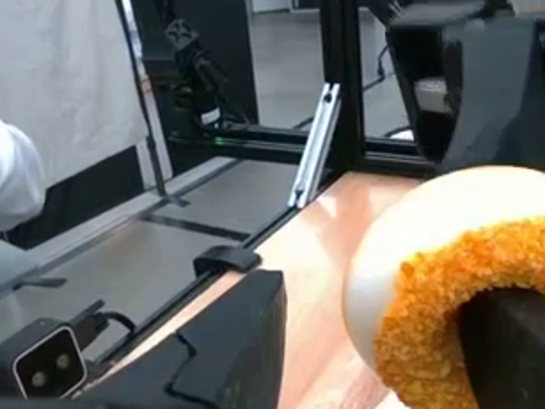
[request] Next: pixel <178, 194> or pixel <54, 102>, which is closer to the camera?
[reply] pixel <54, 102>
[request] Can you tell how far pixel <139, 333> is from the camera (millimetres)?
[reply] 443
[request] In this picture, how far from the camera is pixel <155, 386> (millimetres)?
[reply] 63
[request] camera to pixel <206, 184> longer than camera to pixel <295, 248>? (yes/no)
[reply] yes
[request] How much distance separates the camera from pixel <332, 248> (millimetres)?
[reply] 527
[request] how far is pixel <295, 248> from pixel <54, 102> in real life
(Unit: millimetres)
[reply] 2059
